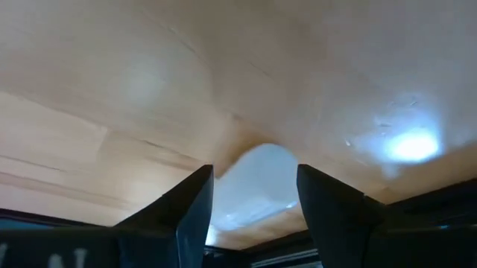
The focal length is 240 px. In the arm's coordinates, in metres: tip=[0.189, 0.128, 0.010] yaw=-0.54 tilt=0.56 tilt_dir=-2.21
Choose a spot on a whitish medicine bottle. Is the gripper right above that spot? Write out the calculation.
Whitish medicine bottle: pixel (256, 182)
Spot straight below the gripper: (261, 131)
Offset right in the picture ≈ -0.001 m
Offset up in the picture ≈ -0.024 m
Picture right, in the arm's axes = (cos(yaw), sin(yaw)) = (cos(-0.54), sin(-0.54)) = (0.858, -0.514)
Picture up, in the arm's axes = (-sin(yaw), cos(yaw)) = (0.514, 0.858)
Move = offset right × picture right + offset up × picture up = -0.001 × (0.858, -0.514) + (-0.024) × (0.514, 0.858) = (-0.013, -0.020) m
Target = tip + move = (0.189, 0.128) + (-0.013, -0.020) = (0.176, 0.108) m
Length of the move = √((-0.013)² + (-0.020)²) = 0.024 m
Lined up (within 0.02 m)? 0.024 ≥ 0.02, so no
